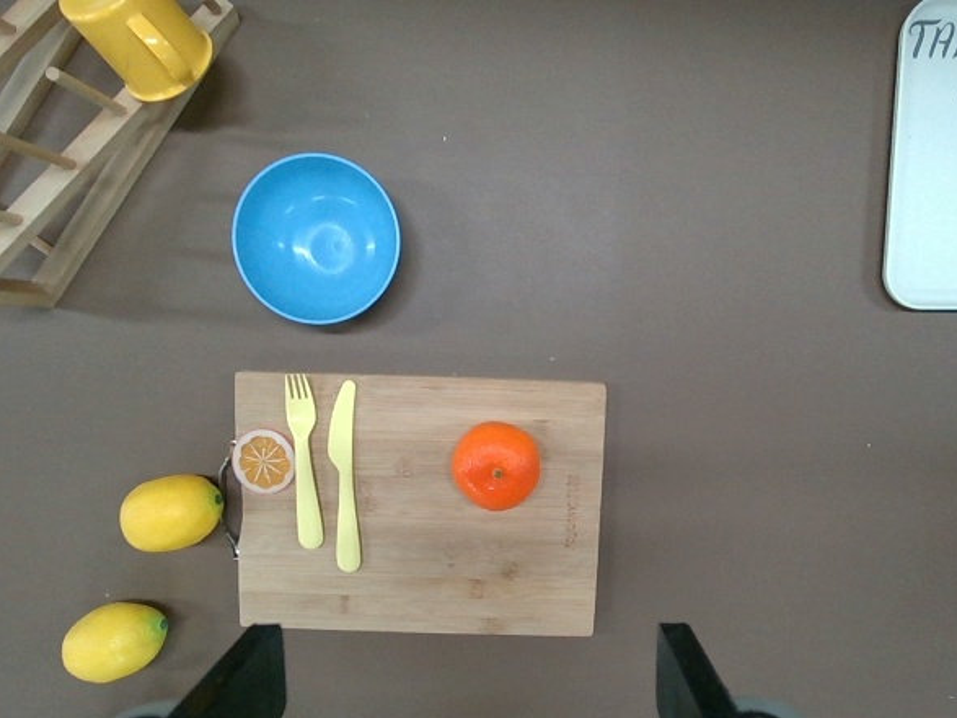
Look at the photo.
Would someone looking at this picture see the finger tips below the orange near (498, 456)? yes
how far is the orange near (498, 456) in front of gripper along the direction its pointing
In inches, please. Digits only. 13.7
